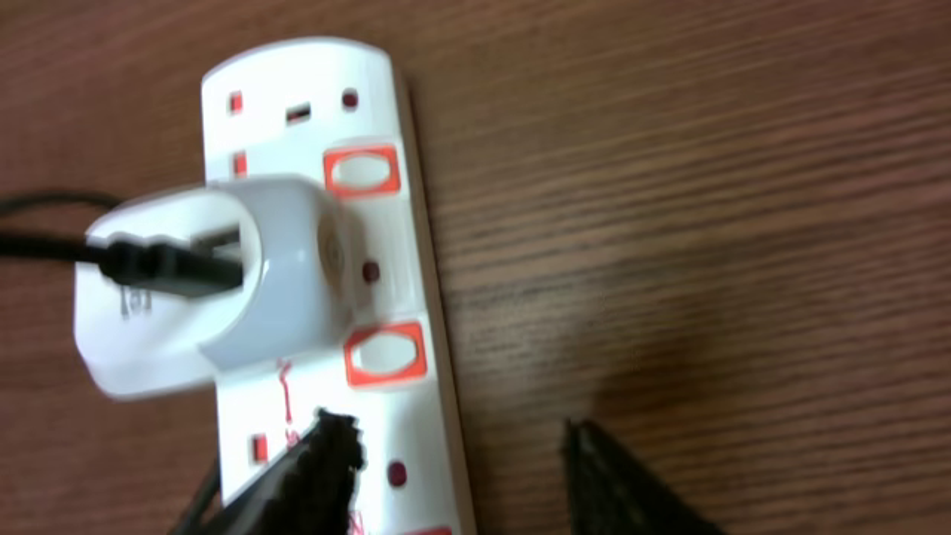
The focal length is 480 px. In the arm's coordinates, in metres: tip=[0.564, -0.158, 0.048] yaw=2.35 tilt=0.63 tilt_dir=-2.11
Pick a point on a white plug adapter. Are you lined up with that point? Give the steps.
White plug adapter: pixel (159, 341)
Where the gripper would land if it went straight down: (503, 411)
Gap right in the picture ≈ -0.071 m
Gap up in the picture ≈ 0.019 m
Picture right, in the arm's axes = (cos(yaw), sin(yaw)) = (cos(2.35), sin(2.35)) = (-0.703, 0.711)
Picture up, in the arm's axes = (-sin(yaw), cos(yaw)) = (-0.711, -0.703)
Move = gap right * picture right + gap up * picture up = -0.071 * (-0.703, 0.711) + 0.019 * (-0.711, -0.703) = (0.036, -0.064) m
Target = tip + move = (0.564, -0.158) + (0.036, -0.064) = (0.600, -0.222) m
Length of the move = sqrt(0.036^2 + (-0.064)^2) = 0.073 m
Lined up (within 0.02 m)? 0.073 >= 0.02, so no
